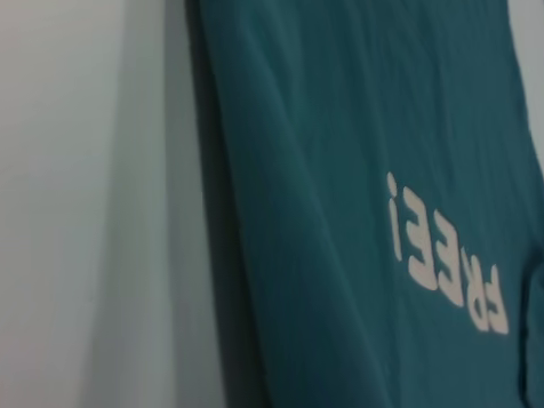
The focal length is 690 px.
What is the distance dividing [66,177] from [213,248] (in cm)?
6.2

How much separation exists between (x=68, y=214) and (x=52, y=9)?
0.060m

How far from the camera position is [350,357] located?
21.7cm

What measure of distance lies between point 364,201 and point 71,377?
0.647ft

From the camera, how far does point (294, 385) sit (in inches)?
8.53

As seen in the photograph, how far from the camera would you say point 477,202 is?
499mm

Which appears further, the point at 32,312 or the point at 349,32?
the point at 349,32

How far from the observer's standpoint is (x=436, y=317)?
0.376m

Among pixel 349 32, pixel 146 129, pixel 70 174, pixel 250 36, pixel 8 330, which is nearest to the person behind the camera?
pixel 8 330

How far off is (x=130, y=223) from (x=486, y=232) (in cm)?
35.7

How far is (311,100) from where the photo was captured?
314 millimetres

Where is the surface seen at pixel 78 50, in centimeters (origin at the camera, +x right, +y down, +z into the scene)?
(-5.6, -4.4, 20.0)

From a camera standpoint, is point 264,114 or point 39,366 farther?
point 264,114

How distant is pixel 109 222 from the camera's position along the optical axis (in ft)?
0.628

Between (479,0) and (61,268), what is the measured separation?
593 millimetres

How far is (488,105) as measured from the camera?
60.0 centimetres

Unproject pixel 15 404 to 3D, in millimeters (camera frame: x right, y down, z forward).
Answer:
(-57, 45, 152)

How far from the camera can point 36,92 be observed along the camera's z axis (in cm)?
18.1

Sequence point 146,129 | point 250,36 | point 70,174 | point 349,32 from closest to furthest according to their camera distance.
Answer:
point 70,174
point 146,129
point 250,36
point 349,32

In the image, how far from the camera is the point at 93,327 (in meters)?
0.177

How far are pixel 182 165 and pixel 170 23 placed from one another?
0.175ft

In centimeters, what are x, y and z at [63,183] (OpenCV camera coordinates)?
(-5.5, -0.5, 18.1)

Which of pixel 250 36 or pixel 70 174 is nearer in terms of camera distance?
pixel 70 174
